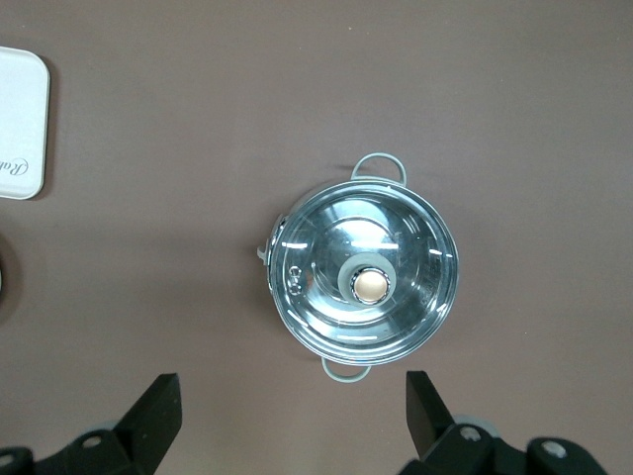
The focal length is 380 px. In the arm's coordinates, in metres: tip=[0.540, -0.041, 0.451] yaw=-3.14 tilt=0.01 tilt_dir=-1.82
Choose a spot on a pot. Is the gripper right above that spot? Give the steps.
Pot: at (359, 259)
Going straight down, the gripper lands at: (308, 254)
Error right in the picture ≈ 0.061 m
Error up in the picture ≈ 0.006 m
Picture right, in the arm's axes = (cos(yaw), sin(yaw)) = (cos(-3.14), sin(-3.14)) = (-1.000, -0.002)
Picture up, in the arm's axes = (-sin(yaw), cos(yaw)) = (0.002, -1.000)
Move = error right × picture right + error up × picture up = 0.061 × (-1.000, -0.002) + 0.006 × (0.002, -1.000) = (-0.061, -0.006) m
Target = tip + move = (0.540, -0.041) + (-0.061, -0.006) = (0.479, -0.047) m
Distance to move = √((-0.061)² + (-0.006)²) = 0.061 m
Lined up (within 0.02 m)? 0.061 ≥ 0.02, so no
